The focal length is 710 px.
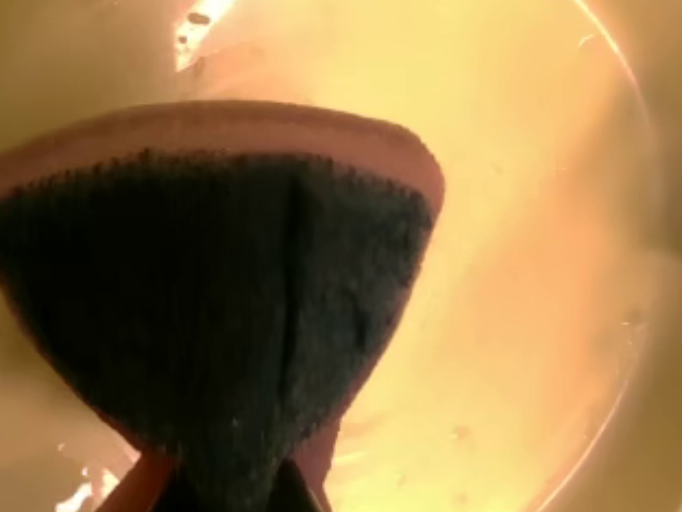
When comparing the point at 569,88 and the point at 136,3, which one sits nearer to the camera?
the point at 136,3

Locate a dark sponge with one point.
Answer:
[212, 308]

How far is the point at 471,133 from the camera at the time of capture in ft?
0.500

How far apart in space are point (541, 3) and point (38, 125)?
10.3 centimetres

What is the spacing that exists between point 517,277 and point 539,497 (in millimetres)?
57

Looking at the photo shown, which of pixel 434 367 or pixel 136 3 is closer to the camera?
pixel 136 3

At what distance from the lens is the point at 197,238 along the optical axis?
7.5 centimetres

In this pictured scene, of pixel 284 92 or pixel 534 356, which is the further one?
pixel 534 356

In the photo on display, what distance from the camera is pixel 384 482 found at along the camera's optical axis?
165 millimetres

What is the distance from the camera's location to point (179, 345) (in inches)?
2.96

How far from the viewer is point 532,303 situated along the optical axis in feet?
0.551

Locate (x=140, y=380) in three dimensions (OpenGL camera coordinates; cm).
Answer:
(-2.2, -1.4, -7.6)

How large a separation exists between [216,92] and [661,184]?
0.106m

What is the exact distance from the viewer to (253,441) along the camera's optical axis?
77 millimetres

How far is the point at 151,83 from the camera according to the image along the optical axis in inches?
4.89

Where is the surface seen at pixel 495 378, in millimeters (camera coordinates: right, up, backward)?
(34, -28, -169)

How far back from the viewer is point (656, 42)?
0.534ft

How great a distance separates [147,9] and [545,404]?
4.93 inches
